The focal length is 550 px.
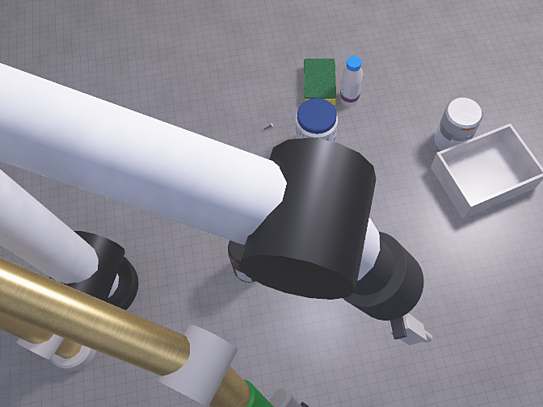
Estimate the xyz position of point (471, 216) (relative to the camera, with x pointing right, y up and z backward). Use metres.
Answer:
(0.402, -0.025, -1.081)

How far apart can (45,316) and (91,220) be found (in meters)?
0.646

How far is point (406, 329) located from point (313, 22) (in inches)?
36.40

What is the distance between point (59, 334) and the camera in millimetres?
511

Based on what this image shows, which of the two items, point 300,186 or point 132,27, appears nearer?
point 300,186

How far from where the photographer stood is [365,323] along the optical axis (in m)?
1.000

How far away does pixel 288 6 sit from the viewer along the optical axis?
1346 mm

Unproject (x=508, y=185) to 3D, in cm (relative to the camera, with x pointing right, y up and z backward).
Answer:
(48.9, 3.8, -110.3)

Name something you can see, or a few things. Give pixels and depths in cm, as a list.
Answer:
- bottle [351, 81]: 113.2 cm
- can [458, 123]: 104.9 cm
- jar [317, 120]: 105.7 cm
- sponge [320, 79]: 120.9 cm

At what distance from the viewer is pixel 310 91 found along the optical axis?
1196 mm

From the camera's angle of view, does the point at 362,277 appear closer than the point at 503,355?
Yes

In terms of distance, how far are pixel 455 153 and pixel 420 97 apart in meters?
0.176

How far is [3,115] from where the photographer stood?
43.5 cm

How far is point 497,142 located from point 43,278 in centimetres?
96.0

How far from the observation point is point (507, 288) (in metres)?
1.014

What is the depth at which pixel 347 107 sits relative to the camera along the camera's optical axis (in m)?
1.209

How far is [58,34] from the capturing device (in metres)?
1.337

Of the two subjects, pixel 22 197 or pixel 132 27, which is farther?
pixel 132 27
